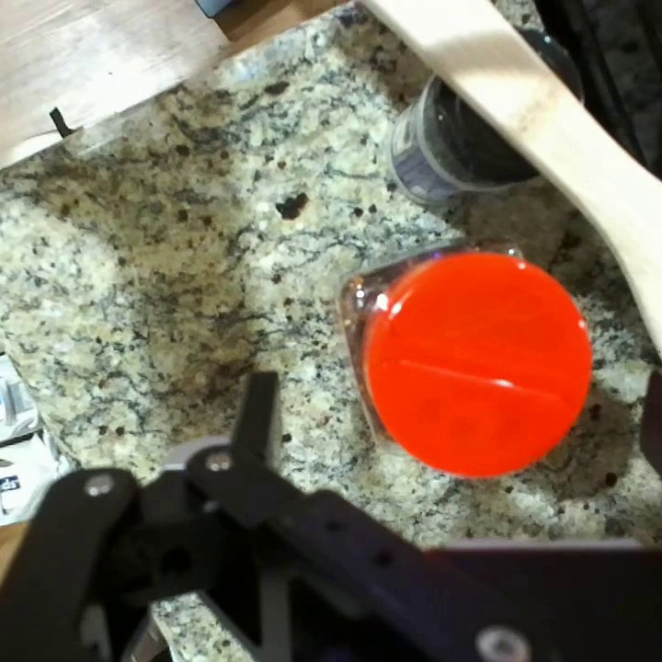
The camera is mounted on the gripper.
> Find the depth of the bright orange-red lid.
16.3 centimeters
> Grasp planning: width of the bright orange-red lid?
5.5 centimeters
